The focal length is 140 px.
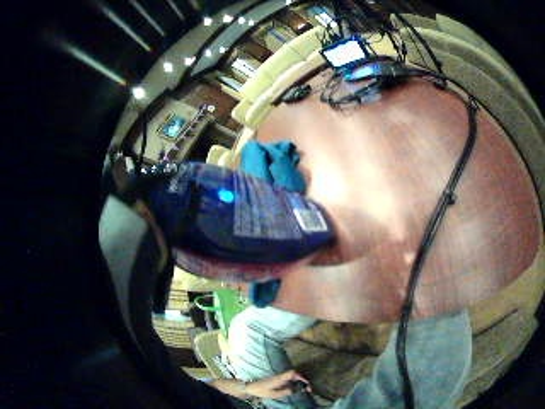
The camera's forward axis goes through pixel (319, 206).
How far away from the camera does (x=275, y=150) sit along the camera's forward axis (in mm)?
277

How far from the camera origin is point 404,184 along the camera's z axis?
0.463ft

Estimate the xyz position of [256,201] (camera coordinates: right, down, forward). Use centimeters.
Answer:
(-5.6, -0.4, 11.6)

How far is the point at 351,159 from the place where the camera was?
0.646 feet

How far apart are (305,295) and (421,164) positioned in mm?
247

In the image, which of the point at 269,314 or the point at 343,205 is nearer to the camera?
the point at 343,205

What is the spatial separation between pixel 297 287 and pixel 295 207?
5.65 inches

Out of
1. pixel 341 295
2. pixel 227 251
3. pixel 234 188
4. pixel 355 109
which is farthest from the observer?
pixel 355 109

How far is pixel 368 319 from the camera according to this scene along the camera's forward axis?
0.125m

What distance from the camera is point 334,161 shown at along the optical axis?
21.8 cm

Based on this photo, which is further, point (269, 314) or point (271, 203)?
point (269, 314)

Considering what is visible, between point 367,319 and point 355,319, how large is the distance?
0.017 metres

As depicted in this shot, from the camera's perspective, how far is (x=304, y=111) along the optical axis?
33.8cm

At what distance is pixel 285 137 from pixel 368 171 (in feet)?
0.933

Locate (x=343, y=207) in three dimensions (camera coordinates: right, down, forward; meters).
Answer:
(0.032, 0.001, 0.189)

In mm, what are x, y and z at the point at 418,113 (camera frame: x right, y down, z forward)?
(142, -134, 137)

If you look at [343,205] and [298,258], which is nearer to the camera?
[298,258]

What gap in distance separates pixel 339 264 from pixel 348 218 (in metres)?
0.062

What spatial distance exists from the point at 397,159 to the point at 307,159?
0.169 meters

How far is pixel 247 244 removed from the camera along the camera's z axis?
0.086 meters

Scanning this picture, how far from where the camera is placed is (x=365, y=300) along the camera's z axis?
137mm

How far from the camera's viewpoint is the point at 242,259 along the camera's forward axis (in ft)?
0.274

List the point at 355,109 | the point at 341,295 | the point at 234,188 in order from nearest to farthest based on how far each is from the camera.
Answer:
the point at 234,188
the point at 341,295
the point at 355,109
